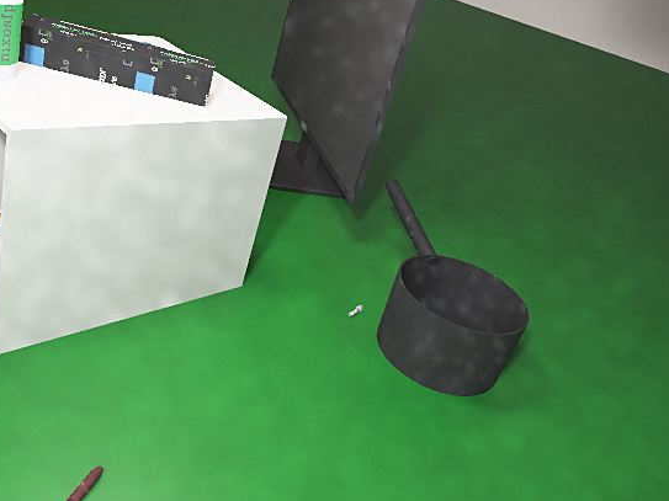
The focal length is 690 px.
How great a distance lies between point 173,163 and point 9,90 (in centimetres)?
16.0

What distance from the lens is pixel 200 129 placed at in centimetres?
69.7

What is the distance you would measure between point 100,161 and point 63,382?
0.213 metres

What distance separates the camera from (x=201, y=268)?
814mm

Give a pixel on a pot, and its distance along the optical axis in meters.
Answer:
[456,299], 0.939 meters

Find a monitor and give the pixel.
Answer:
[344, 49]

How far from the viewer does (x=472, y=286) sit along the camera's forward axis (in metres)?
0.924

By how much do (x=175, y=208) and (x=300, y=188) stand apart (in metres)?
0.471

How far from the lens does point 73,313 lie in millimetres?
707

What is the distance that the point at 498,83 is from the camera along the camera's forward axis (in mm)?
2591

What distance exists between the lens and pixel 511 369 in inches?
35.44

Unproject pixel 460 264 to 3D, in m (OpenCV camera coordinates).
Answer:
(0.169, 0.018, 0.917)

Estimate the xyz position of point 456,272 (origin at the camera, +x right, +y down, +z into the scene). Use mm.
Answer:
(165, 30, 923)

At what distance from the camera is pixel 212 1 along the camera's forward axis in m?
2.362

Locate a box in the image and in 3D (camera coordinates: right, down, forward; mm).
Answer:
(115, 59), at (-223, -195, 698)

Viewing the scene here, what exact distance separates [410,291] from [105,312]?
394 mm

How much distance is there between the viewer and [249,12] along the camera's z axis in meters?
2.381
